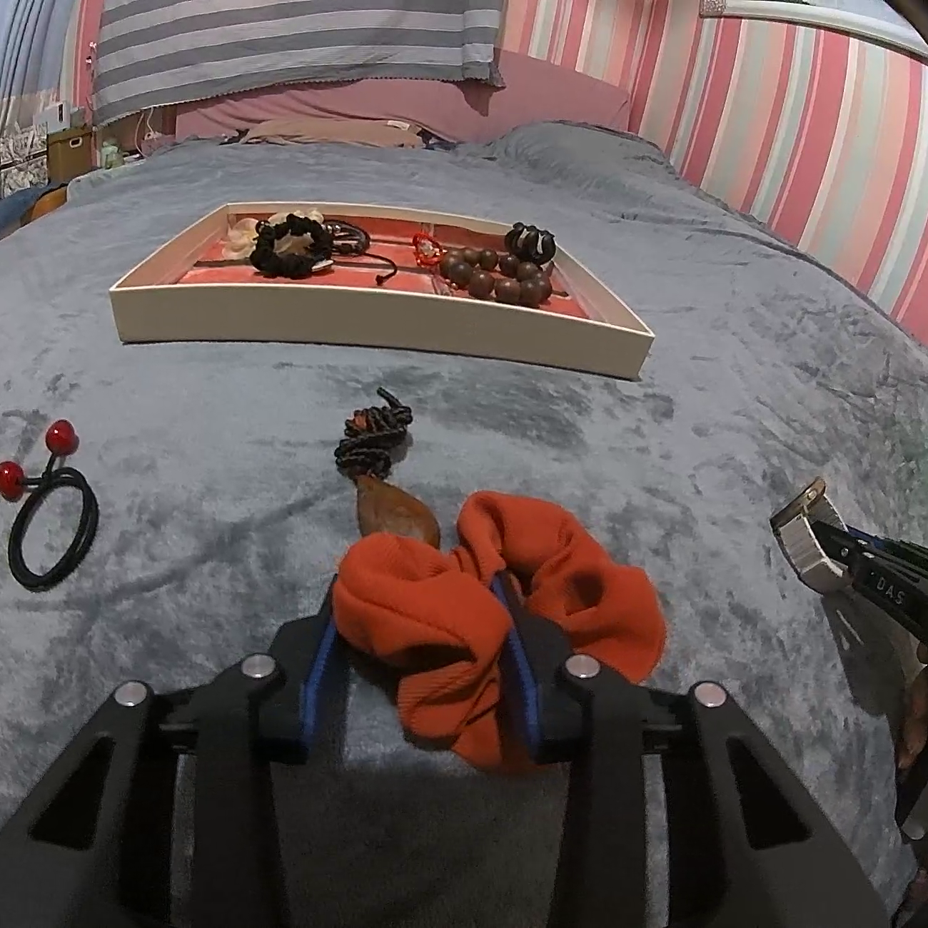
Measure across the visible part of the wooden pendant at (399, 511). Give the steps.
True size ≈ 2.8 cm
Edges: (356, 504), (435, 517)
Apparent size = √((435 − 356)² + (517 − 504)²) = 80 px
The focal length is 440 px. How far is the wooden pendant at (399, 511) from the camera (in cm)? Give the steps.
Depth = focal length × true size / apparent size = 440 × 2.8 / 80 = 15.4 cm
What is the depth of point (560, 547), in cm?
12.0
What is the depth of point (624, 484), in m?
0.192
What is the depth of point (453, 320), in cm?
22.6
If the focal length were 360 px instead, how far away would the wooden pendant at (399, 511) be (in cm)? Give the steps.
Depth = focal length × true size / apparent size = 360 × 2.8 / 80 = 12.6 cm
